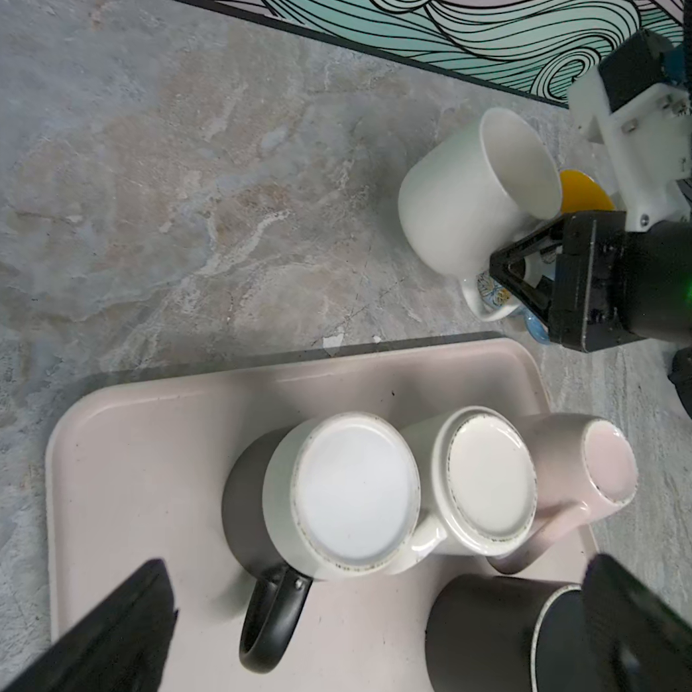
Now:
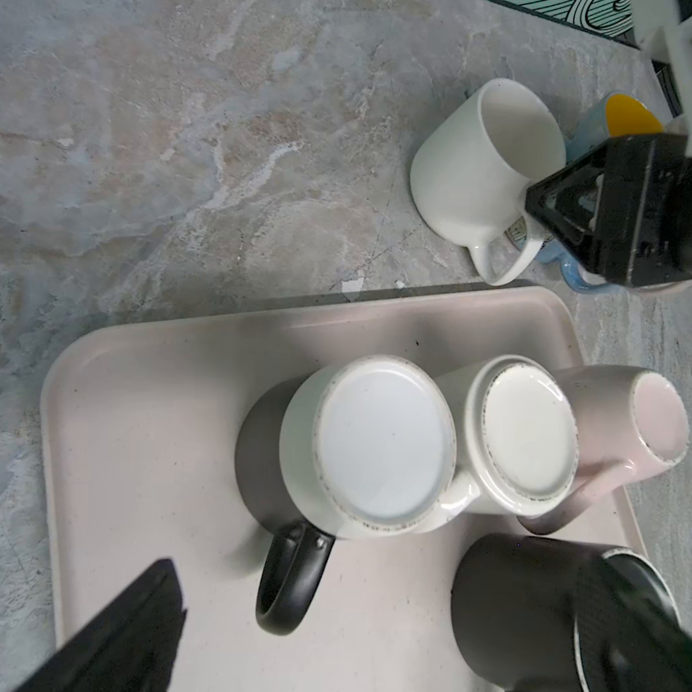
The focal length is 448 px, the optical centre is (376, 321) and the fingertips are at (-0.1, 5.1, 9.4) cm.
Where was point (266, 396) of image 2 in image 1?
[251, 447]
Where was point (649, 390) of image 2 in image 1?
[598, 436]
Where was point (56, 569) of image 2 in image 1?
[54, 615]
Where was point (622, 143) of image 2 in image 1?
[568, 221]
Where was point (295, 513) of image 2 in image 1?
[276, 557]
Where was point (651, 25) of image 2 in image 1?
[586, 114]
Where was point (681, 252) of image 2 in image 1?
[629, 317]
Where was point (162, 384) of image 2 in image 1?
[156, 438]
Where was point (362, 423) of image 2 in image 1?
[336, 473]
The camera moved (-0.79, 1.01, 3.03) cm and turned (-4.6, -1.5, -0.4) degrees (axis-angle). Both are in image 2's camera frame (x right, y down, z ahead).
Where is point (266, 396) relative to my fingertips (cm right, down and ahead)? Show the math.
Match in image 1: (251, 447)
Lens distortion: small, but non-square pixels can throw off triangulation
Estimated depth ≈ 26.3 cm
Right of the camera ≈ -6.5 cm
Down from the camera ≈ 4.1 cm
Offset = (right, down, depth) − fingertips = (-6.5, 4.1, 26.3) − (-0.1, 5.1, 9.4) = (-6.4, -1.0, 16.9) cm
Between the fingers? no
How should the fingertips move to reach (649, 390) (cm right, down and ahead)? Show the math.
Match in image 1: (598, 436)
Lens distortion: small
With the camera's turn undone = (598, 436) rotated by (4.6, 1.5, 0.4) degrees = (608, 401)
Parallax in x = 608 − 649 = -41 px
Pixels from centre = 608 − 376 = 232 px
Depth = (focal length × move right − pixels from centre × move ahead) ÷ parallax = (448 × (-0.79) − 232 × 3.03) ÷ (-41) = (-353.92 − 702.96) ÷ (-41) = -1056.88 ÷ (-41) = 25.8 cm
Right of the camera ≈ 15.7 cm
Down from the camera ≈ 3.7 cm
Offset = (right, down, depth) − fingertips = (15.7, 3.7, 25.8) − (-0.1, 5.1, 9.4) = (15.8, -1.4, 16.4) cm
Between the fingers? no
